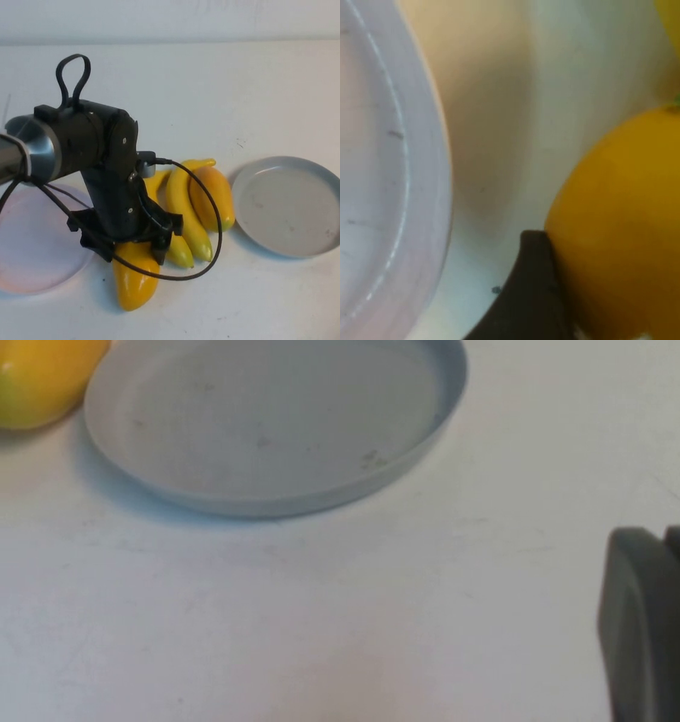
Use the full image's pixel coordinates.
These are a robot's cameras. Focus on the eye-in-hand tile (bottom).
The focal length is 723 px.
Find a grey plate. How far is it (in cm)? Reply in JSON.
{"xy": [276, 391], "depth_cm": 36.7}
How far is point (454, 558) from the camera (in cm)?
28.9
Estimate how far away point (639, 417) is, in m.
0.350
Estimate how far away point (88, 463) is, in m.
0.335
